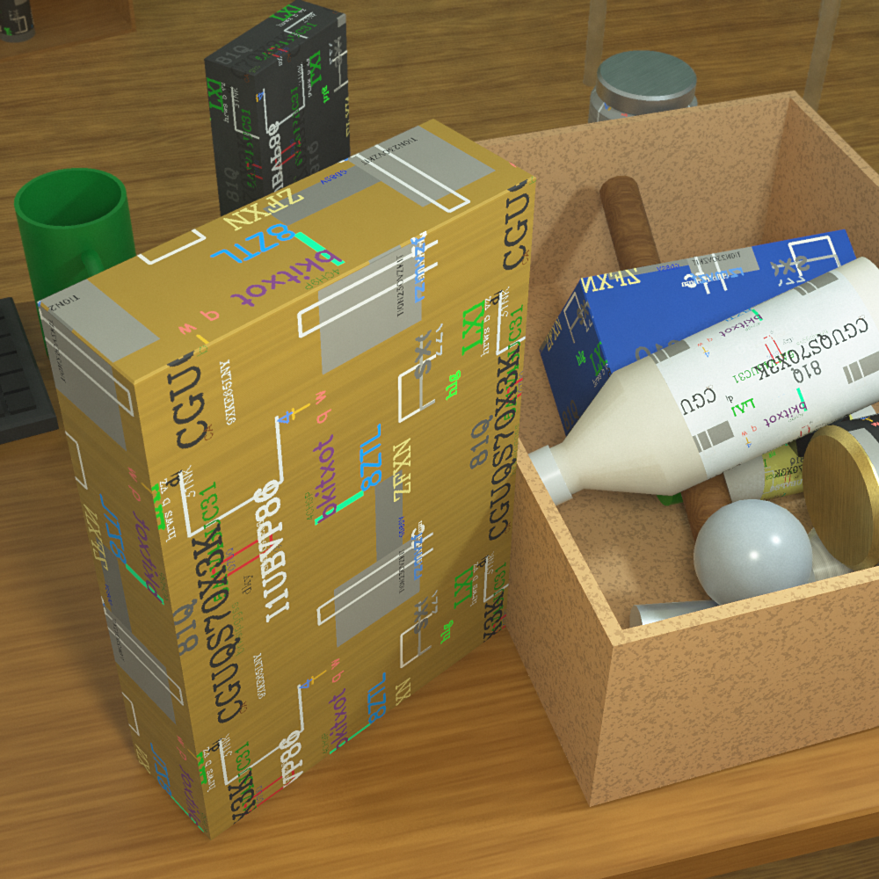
Nearer to camera: the box near (301, 457), or the bottle near (727, 392)?
Answer:
box
If you stretched a string from the box near (301, 457) straight to the spot at (639, 746), how long would it be, in cm? Leave out the unit.
Answer:
22.3
Which is closest to the camera between the spot at (592, 140) and the spot at (541, 865)?
Answer:
spot at (541, 865)
Need depth of the spot at (498, 119) from the camera. Answer in cm. Leave out the unit.
Answer:
247.8
the spot at (599, 500) vs the spot at (639, 746), which is further away
Answer:
spot at (599, 500)
